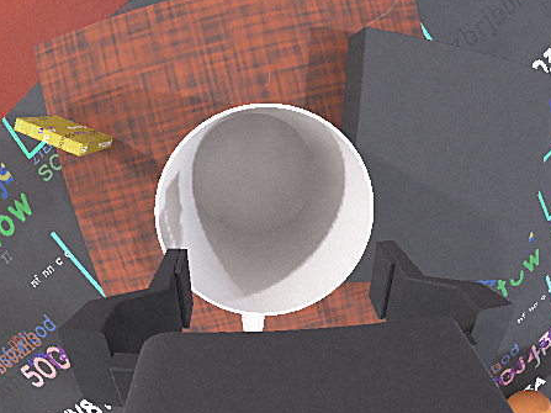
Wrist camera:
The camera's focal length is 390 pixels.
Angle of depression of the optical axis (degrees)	75
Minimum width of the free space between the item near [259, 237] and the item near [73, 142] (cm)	6
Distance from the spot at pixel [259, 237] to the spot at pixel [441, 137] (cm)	15
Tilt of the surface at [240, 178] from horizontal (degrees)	0
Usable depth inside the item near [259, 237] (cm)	12
